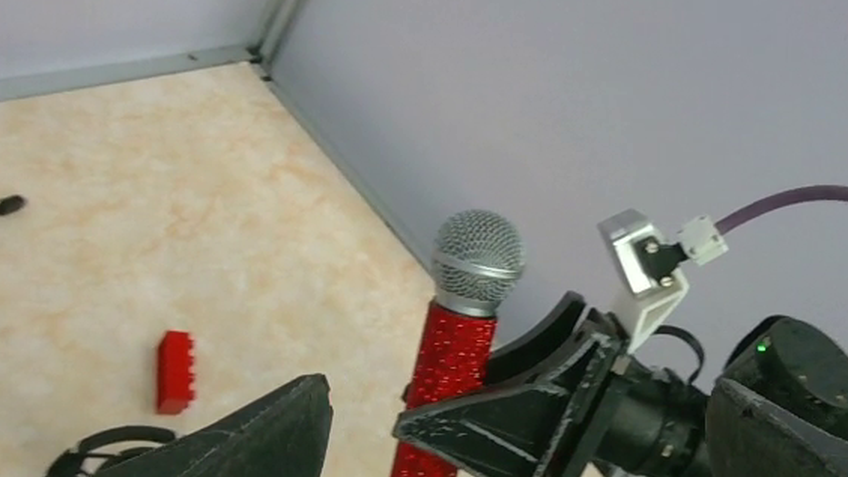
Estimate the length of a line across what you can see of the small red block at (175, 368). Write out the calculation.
Physical size ≈ 6.8 cm
Endpoints: (175, 331), (175, 413)
Apparent size = 413 - 331 = 82 px
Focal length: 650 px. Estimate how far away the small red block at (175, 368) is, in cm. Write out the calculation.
Depth = focal length * physical size / apparent size = 650 * 6.8 / 82 = 53.9 cm
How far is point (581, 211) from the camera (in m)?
0.769
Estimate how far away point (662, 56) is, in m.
0.652
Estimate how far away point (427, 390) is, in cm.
35.4
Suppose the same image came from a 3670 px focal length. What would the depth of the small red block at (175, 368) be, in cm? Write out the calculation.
Depth = focal length * physical size / apparent size = 3670 * 6.8 / 82 = 304.3 cm
